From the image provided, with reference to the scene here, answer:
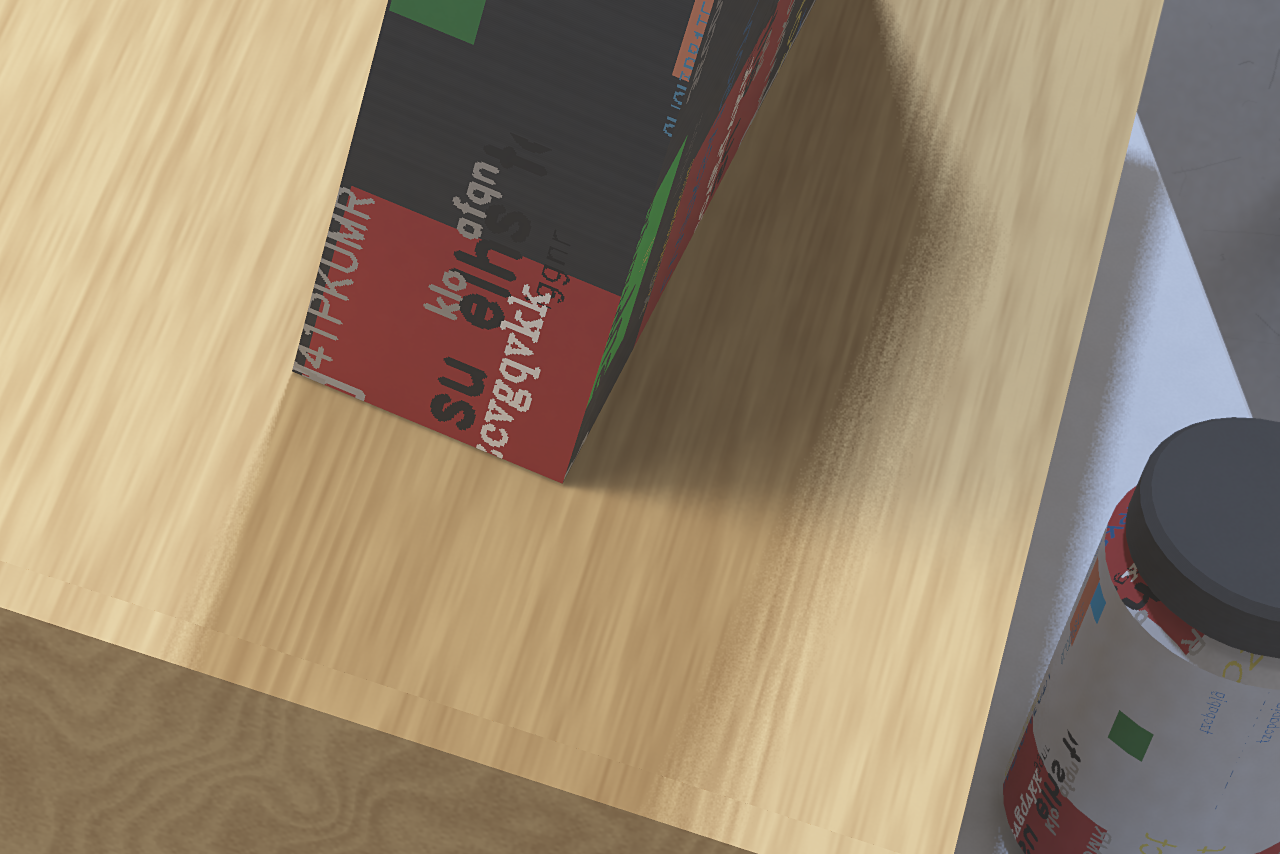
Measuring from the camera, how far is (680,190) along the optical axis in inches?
40.75

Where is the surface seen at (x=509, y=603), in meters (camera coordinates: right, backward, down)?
(-0.023, -1.019, 0.032)

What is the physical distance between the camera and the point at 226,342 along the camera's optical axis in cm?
104.8

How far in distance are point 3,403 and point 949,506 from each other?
0.178 meters

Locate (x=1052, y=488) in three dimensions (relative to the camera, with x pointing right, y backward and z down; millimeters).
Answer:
(99, -1363, 15)

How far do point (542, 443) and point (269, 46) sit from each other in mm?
118

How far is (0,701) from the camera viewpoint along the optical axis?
100.7 cm

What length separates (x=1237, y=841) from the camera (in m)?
1.245

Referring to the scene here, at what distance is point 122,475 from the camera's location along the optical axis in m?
1.019

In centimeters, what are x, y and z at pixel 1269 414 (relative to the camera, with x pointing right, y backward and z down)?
(27.5, -247.4, -0.5)

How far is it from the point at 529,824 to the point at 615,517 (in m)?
0.069

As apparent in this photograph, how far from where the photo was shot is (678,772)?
1.000 m

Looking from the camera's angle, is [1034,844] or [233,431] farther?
[1034,844]

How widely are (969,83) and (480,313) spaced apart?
16.5 cm

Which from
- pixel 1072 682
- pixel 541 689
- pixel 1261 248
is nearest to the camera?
pixel 541 689

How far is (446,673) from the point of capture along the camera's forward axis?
100.4 cm

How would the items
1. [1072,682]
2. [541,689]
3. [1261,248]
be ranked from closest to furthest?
[541,689]
[1072,682]
[1261,248]

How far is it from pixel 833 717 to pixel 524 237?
0.103 metres

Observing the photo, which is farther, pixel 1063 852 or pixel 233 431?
pixel 1063 852

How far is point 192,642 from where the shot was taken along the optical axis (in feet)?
3.263

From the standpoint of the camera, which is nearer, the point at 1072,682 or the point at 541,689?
the point at 541,689

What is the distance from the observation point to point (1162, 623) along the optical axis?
3.967 ft

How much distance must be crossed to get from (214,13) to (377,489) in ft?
0.416
